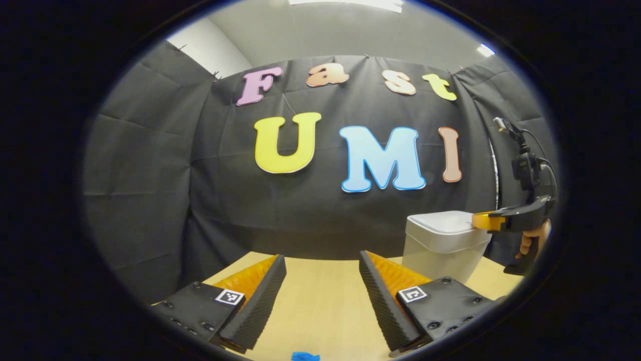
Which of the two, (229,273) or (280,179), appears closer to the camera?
(229,273)

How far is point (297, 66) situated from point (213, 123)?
691mm

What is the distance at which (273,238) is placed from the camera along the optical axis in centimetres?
73.5

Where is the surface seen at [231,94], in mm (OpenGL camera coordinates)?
(-599, 705, -807)

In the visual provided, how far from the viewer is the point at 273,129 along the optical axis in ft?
2.44

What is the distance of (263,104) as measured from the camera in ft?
2.54

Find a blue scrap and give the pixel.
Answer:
(306, 356)

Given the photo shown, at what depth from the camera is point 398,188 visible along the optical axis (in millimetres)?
648

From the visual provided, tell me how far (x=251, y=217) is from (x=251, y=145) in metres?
0.42

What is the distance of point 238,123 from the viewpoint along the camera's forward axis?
30.75 inches

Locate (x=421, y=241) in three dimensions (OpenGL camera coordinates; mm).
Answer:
(262, -163, -325)

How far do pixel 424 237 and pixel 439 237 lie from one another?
5.7 centimetres

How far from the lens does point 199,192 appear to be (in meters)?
0.78

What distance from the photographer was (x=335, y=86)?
0.74m

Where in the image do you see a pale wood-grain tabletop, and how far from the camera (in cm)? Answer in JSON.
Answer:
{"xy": [325, 301], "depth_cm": 38.6}

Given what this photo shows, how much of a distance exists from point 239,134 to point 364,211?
79.9 cm

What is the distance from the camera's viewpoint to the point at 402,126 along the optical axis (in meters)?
0.67

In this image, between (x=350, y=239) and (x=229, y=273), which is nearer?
(x=229, y=273)
